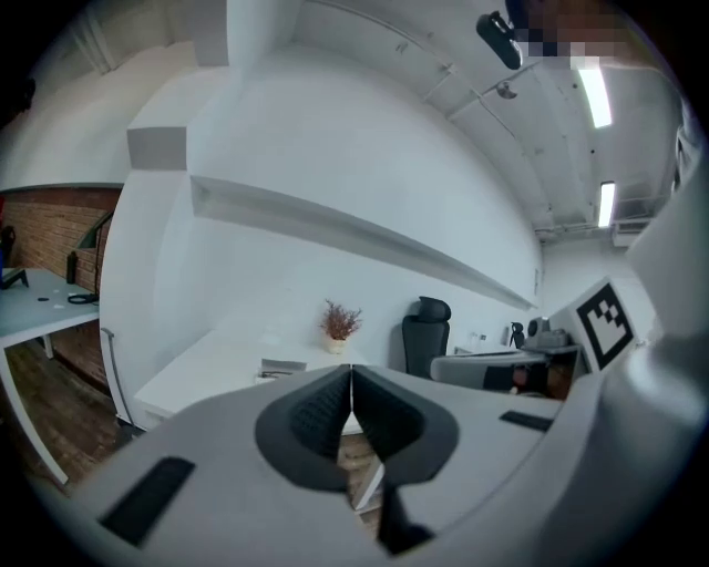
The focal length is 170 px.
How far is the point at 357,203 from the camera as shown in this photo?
31.60 inches

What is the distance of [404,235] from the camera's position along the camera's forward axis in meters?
0.924

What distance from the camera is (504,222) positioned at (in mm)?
1579

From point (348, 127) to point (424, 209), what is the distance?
694 millimetres

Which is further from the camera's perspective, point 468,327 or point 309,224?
point 468,327

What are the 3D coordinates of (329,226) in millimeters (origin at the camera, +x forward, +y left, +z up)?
(908, 138, 324)

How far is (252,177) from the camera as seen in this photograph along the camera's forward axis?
0.600 meters

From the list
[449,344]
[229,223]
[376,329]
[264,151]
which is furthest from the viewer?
[449,344]

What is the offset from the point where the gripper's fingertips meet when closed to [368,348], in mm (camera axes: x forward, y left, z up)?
(922, -84, -363)

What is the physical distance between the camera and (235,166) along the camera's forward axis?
564 millimetres

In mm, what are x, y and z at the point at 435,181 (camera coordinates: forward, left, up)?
(1048, -604, 760)

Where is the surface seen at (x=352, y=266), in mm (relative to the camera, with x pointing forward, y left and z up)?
(971, 7, 102)

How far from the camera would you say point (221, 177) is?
544 mm

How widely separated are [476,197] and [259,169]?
1.775 m

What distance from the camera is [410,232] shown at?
0.940 meters

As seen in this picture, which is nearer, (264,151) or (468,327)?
(264,151)

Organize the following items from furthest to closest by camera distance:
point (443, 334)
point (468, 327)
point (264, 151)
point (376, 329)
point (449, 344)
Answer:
1. point (468, 327)
2. point (449, 344)
3. point (443, 334)
4. point (376, 329)
5. point (264, 151)

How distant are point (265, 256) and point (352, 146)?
0.773 meters

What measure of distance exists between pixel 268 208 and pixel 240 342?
68.1 centimetres

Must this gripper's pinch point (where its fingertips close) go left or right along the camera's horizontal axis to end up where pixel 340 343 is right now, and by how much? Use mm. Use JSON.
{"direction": "left", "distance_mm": 75}

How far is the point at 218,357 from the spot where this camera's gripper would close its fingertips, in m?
0.671

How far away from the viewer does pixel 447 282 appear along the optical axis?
4.289 feet

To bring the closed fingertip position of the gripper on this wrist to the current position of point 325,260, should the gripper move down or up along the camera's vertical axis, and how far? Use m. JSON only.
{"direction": "up", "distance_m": 0.180}

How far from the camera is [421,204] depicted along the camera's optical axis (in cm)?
97.9

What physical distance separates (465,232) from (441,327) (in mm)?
790

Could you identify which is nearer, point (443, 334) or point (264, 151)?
point (264, 151)

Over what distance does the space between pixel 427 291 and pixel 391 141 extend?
3.606 ft
